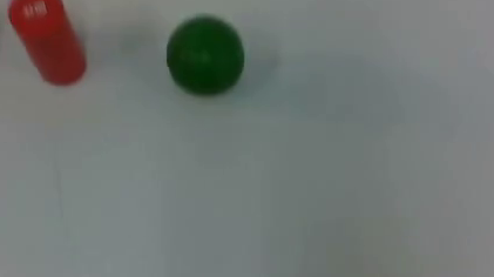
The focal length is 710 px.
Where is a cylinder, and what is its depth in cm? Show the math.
Pixel: (40, 21)
Endpoints: (26, 47), (71, 25)
Span in pixels = √((71 - 26)² + (47 - 25)²) = 50 px
Physical span ≈ 2.7 cm
Distance from the camera = focal length · physical span / span in pixels = 710 · 2.7 / 50 = 38.3 cm
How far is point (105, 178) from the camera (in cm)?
40.4
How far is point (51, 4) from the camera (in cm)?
37.4
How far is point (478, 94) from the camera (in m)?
0.41
